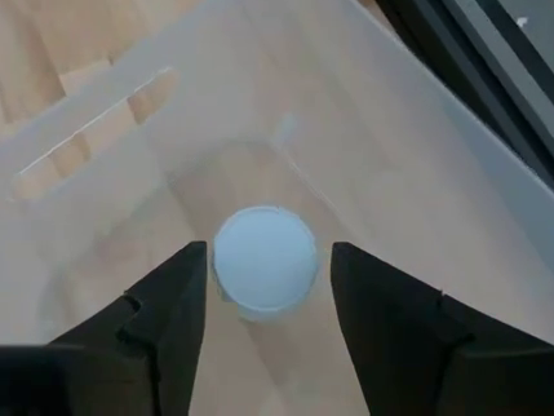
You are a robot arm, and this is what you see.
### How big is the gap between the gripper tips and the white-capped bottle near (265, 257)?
0.6 cm

